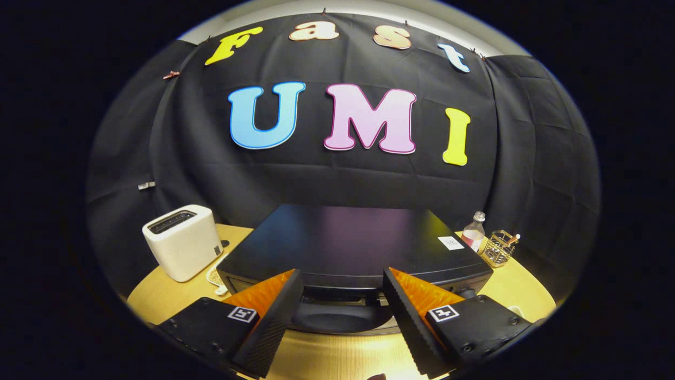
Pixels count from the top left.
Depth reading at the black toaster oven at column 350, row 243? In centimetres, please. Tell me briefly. 21 centimetres.
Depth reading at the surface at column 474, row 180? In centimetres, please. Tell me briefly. 71 centimetres.
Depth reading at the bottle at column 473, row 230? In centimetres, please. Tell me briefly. 34 centimetres.
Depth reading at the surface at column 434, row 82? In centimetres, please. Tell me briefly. 58 centimetres.
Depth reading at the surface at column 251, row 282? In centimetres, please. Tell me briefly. 13 centimetres.
